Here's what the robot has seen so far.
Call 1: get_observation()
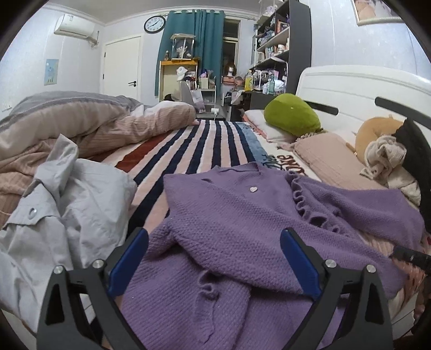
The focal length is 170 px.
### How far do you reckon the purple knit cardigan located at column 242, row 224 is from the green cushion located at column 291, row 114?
75.9 cm.

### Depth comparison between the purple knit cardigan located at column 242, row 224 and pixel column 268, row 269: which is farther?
The purple knit cardigan located at column 242, row 224.

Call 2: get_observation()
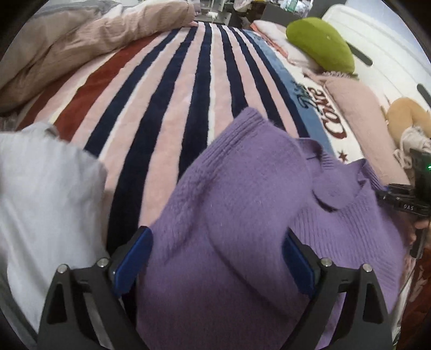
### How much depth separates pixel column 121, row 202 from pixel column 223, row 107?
10.7 cm.

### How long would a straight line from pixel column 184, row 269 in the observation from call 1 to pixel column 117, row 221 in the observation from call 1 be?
11.4 cm.

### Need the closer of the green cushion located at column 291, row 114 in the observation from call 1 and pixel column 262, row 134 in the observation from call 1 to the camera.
The green cushion located at column 291, row 114 in the observation from call 1.

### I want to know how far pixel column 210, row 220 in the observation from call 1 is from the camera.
23.1 cm.

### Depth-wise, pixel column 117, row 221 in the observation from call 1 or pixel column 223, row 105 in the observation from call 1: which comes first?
Pixel column 117, row 221 in the observation from call 1.

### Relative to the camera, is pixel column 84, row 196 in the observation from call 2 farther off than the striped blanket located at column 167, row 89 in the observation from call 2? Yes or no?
No.

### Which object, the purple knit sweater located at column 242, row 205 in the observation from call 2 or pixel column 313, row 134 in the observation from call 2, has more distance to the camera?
Pixel column 313, row 134 in the observation from call 2.

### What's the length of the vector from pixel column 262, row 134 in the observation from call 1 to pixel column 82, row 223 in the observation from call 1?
97.2 cm.

